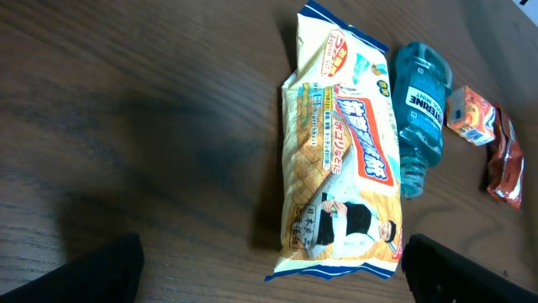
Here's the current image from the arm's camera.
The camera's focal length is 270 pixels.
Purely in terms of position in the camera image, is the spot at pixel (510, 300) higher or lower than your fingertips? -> lower
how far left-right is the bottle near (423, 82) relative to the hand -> 15.9 centimeters right
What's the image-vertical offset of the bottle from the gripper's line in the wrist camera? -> 1.3 centimeters up
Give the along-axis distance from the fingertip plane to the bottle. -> 21.4 centimeters
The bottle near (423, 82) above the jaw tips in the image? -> yes
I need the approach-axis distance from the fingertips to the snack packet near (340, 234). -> 6.0 centimeters
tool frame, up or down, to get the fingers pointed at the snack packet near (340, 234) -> down
